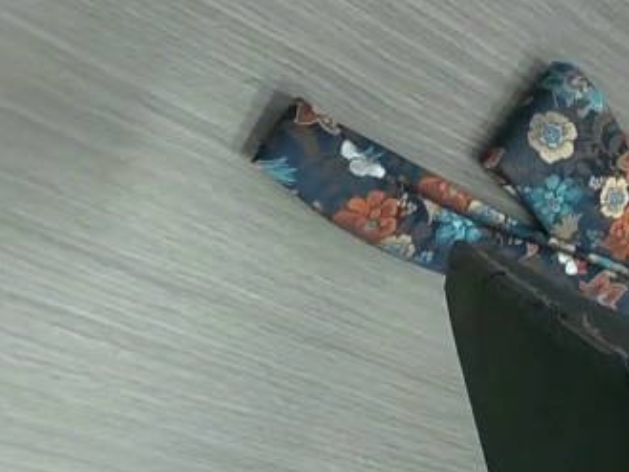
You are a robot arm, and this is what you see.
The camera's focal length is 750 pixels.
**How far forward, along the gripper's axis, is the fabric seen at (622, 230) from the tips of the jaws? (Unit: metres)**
0.139 m

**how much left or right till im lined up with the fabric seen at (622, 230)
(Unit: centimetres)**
20.4 cm to the right

